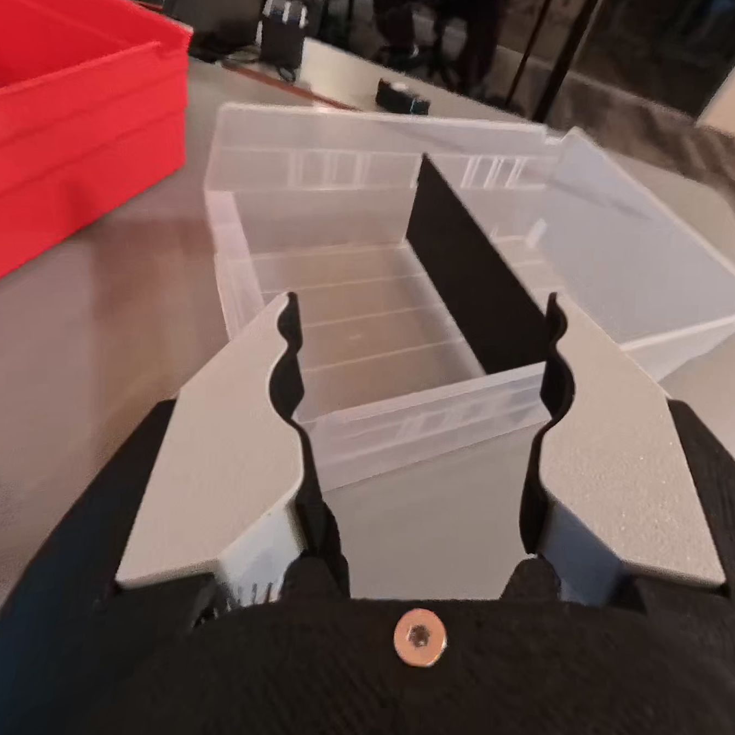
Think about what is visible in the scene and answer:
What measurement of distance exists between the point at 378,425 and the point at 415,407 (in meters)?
0.02

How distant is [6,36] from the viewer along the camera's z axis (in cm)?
35.3

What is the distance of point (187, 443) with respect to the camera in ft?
0.28

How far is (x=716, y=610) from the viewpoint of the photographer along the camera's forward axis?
54 millimetres

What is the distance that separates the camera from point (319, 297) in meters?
0.32

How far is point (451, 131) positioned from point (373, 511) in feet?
0.85

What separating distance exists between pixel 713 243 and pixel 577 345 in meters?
0.55

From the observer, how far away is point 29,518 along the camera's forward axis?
21.5cm

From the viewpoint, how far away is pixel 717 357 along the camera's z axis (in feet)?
1.14

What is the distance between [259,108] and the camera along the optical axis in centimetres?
25.6

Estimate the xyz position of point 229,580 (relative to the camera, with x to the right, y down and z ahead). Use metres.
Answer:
(-0.018, 0.029, 0.068)

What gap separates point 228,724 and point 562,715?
33 millimetres

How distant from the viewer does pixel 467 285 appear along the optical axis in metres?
0.29

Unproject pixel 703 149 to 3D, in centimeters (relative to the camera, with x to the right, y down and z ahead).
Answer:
(237.1, -153.7, 268.9)

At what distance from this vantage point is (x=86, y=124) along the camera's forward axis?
27.0cm

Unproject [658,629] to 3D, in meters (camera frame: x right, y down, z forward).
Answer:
(0.035, 0.031, 0.051)
